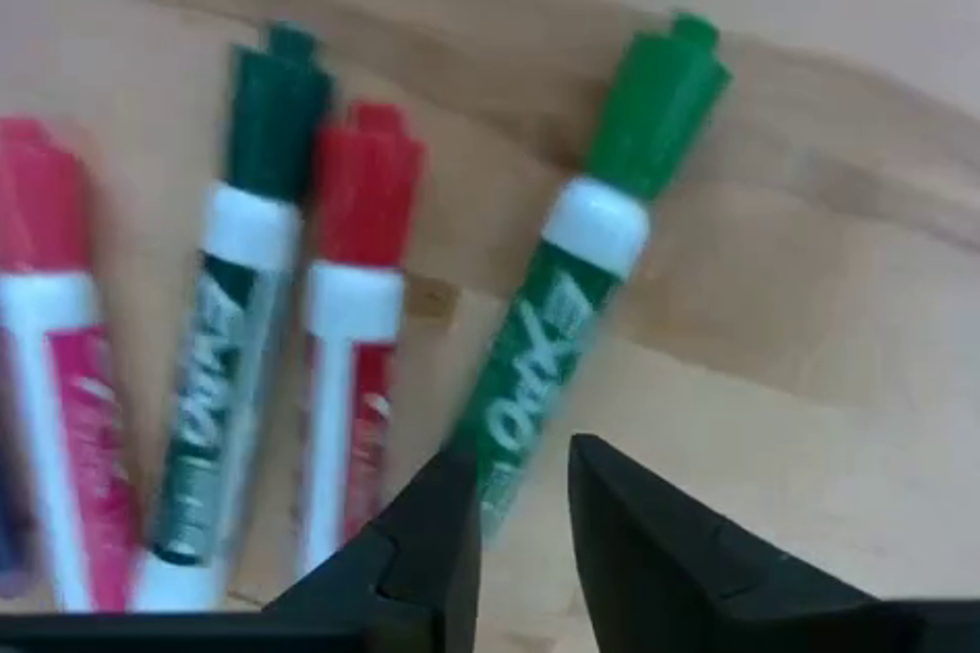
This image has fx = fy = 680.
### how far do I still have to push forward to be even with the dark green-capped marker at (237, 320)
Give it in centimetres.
3 centimetres.

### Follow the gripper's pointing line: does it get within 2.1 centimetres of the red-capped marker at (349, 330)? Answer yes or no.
No.

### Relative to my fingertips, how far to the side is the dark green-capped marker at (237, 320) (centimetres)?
6 centimetres to the left.

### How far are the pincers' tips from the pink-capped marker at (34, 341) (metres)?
0.10 metres.

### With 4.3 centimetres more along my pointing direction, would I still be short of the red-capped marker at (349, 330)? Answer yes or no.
No.

